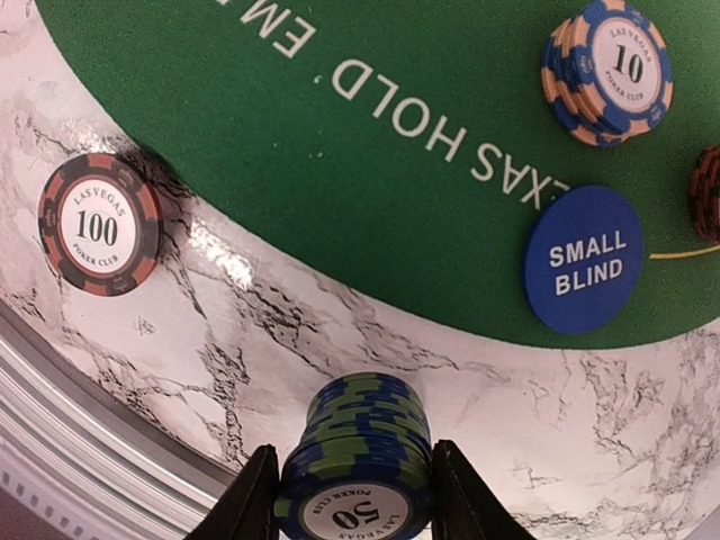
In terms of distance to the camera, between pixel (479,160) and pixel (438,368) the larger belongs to pixel (438,368).
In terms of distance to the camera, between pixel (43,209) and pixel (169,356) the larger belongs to pixel (169,356).
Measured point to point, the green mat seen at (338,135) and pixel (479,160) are 39 mm apart.
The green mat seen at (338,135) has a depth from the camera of 95 mm.
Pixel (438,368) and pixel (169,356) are 87 mm apart.
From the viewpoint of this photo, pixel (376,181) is 99 mm away.
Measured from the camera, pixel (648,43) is 76 mm away.
